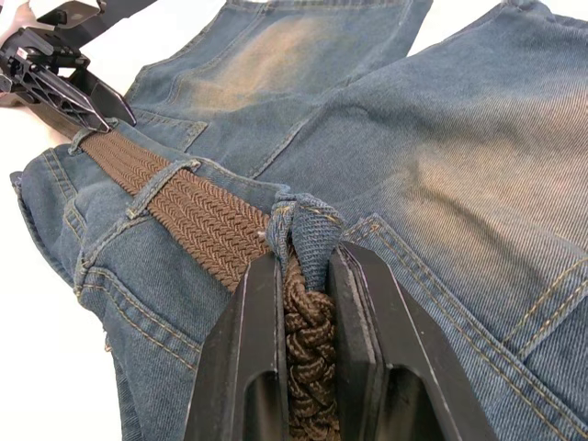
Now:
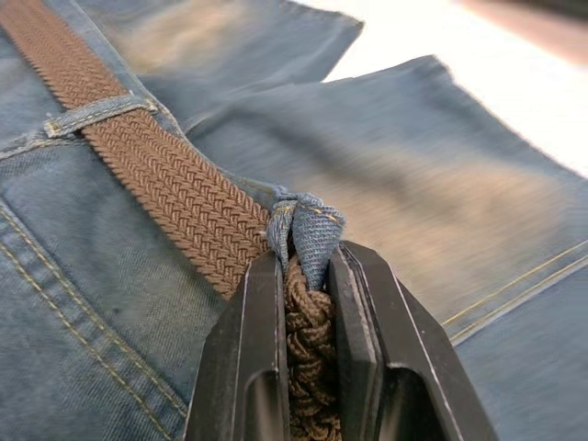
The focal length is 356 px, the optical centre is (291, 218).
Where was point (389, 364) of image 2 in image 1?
on the gripper
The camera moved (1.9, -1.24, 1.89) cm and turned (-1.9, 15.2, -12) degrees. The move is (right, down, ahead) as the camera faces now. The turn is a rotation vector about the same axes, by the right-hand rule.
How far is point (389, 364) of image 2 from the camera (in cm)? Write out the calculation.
Same point in image 1: it moves with the camera, so can't triangulate
Estimated depth ≈ 5.5 cm
